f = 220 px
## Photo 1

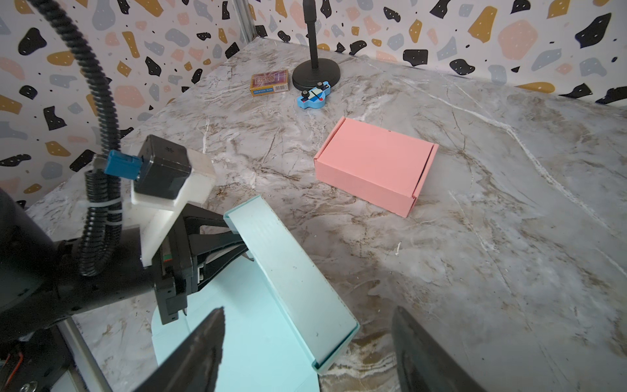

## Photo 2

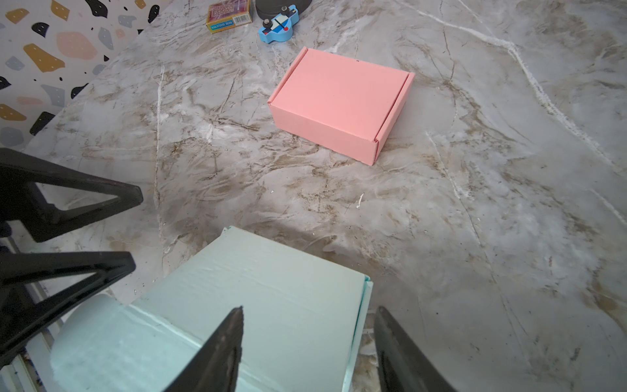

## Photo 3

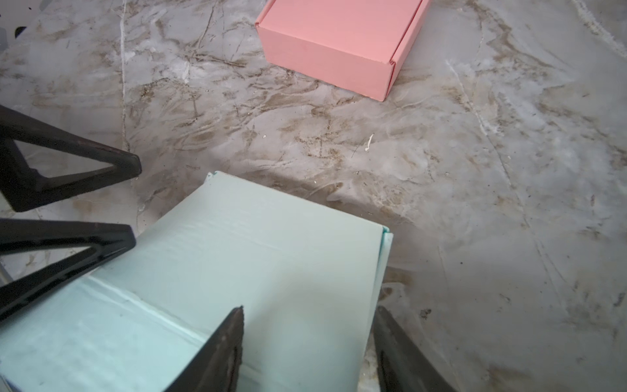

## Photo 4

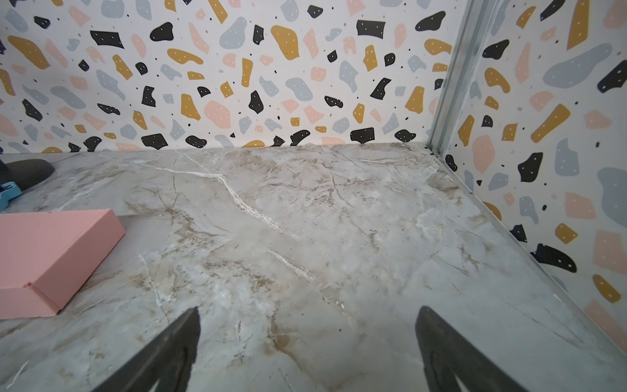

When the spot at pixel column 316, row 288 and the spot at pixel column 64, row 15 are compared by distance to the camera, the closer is the spot at pixel column 316, row 288.
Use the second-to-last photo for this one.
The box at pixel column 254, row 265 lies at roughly 123 millimeters from the camera.
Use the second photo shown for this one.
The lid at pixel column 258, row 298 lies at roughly 158 millimeters from the camera.
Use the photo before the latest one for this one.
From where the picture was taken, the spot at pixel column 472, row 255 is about 175 millimeters away.
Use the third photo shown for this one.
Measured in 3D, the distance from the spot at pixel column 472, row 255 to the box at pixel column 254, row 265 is 170 millimeters.
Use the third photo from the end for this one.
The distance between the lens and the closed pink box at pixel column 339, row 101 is 263 millimeters.
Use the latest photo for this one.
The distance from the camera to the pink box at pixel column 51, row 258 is 216 millimeters.
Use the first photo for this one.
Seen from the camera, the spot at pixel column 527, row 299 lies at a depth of 239 millimeters.
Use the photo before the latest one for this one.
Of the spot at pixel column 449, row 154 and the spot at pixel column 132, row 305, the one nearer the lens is the spot at pixel column 132, row 305.
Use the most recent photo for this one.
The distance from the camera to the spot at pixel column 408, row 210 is 319 millimeters.
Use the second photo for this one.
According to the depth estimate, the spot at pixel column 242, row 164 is 309 millimeters from the camera.
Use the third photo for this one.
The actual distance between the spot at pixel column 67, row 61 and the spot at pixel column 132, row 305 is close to 437 millimeters.
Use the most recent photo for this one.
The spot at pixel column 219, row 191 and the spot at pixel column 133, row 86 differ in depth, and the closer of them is the spot at pixel column 219, row 191.
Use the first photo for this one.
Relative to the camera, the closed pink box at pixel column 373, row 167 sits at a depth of 311 millimeters.
